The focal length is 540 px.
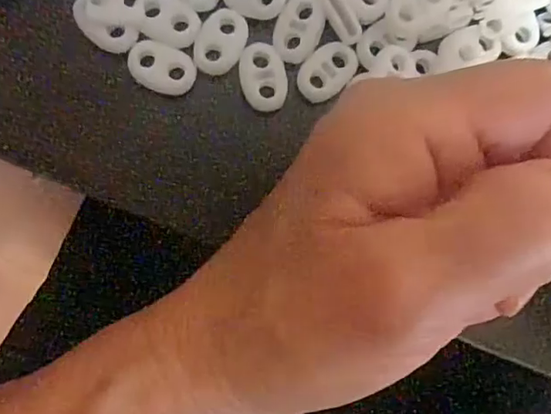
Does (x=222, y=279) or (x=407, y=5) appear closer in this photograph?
(x=222, y=279)

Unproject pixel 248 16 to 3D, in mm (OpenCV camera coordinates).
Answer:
(-9, -63, 180)

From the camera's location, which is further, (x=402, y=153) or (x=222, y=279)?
(x=222, y=279)

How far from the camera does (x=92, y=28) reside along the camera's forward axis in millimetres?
173

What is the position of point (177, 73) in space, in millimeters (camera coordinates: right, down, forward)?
(-32, -44, 178)

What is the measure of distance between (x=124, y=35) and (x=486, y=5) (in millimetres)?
121

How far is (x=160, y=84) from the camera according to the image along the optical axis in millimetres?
176

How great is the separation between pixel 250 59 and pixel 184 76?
22mm

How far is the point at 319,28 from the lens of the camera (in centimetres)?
17.8

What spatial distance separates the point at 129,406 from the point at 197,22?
0.389 ft

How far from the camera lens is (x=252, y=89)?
0.18 m

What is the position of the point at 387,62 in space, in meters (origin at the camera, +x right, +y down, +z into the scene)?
(0.036, -0.047, 0.176)

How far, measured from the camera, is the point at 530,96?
116mm

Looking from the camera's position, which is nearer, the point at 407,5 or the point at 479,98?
the point at 479,98

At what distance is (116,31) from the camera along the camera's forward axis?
0.18 m

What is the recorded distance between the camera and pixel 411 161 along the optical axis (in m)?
0.11

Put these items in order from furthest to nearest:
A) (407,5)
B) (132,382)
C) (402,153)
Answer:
(407,5) > (132,382) > (402,153)

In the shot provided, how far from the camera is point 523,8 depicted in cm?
18.5

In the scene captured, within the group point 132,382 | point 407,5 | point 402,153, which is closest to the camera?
point 402,153

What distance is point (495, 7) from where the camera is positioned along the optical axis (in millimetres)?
182

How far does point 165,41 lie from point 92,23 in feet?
0.08

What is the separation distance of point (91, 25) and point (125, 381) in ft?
0.36
